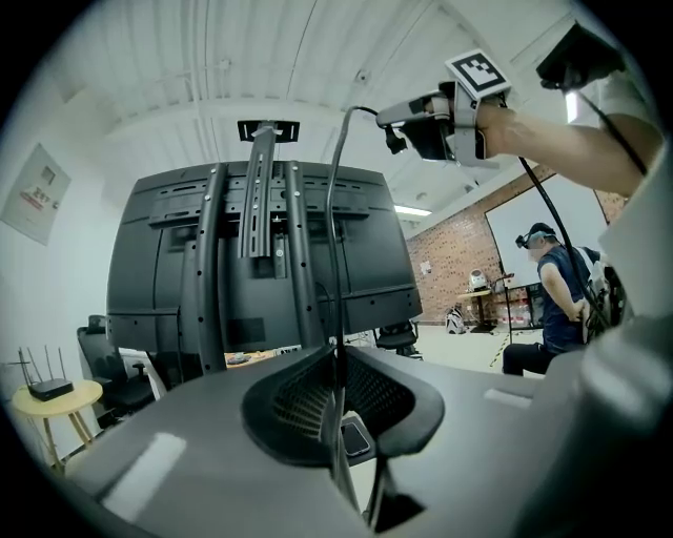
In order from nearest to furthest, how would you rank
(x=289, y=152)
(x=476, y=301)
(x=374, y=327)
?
(x=374, y=327), (x=289, y=152), (x=476, y=301)

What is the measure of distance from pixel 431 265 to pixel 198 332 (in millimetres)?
4435

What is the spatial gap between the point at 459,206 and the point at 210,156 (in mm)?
4496

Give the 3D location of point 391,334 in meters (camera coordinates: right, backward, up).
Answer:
(0.747, -2.050, -0.907)

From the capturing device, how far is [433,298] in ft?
12.214

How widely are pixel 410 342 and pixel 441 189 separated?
3017mm

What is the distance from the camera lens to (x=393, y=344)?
5.624ft

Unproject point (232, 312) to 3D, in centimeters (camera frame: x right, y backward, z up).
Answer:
(-25.6, -34.1, -10.6)

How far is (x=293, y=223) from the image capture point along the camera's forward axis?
341 millimetres

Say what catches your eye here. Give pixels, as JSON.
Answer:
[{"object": "black cable", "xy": [329, 210]}]

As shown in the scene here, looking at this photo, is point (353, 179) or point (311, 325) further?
point (353, 179)

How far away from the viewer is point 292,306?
38.5 cm

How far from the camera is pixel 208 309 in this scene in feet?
0.814

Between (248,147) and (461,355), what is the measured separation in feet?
12.719

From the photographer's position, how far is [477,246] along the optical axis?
2.645 m

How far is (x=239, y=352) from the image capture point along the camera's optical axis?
0.320 metres

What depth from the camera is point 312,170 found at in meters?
0.574

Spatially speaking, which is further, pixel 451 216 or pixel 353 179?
pixel 451 216
